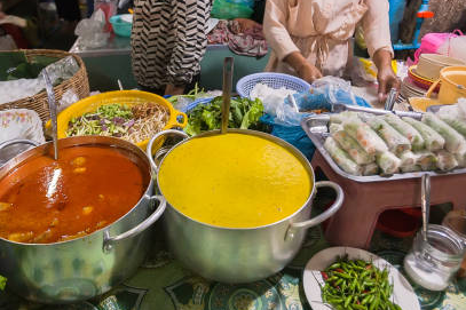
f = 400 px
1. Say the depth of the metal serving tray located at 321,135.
The depth is 88.5 centimeters.
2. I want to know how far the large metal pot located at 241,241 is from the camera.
Somewhere near 64.6 centimeters.
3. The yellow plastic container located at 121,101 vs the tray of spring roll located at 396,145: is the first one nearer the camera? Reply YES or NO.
NO
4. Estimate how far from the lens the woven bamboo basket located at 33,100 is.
The camera is 110.6 centimeters from the woven bamboo basket located at 33,100.
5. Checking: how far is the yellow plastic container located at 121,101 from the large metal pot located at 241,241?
Approximately 64.8 centimeters.
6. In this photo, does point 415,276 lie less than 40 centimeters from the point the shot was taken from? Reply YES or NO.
NO
